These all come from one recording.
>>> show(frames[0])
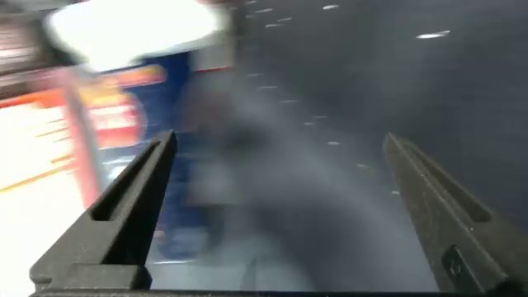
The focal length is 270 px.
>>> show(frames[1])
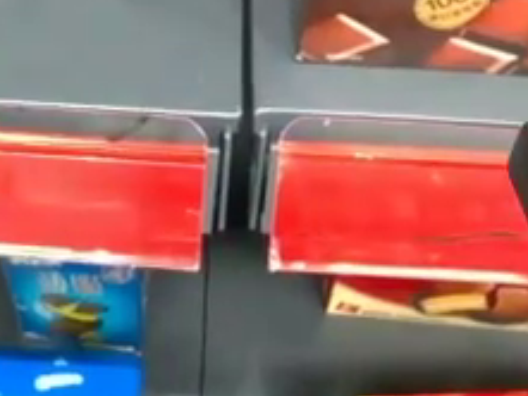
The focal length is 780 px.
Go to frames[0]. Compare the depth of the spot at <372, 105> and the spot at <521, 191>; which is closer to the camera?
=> Looks like the spot at <521, 191>.
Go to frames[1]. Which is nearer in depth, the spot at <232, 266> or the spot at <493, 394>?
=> The spot at <493, 394> is closer to the camera.
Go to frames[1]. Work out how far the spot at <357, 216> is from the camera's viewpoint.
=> The depth is 9.1in.
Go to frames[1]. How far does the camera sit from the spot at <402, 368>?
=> 22.4in, roughly.
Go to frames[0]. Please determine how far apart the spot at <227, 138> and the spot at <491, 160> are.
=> About 12.2in.
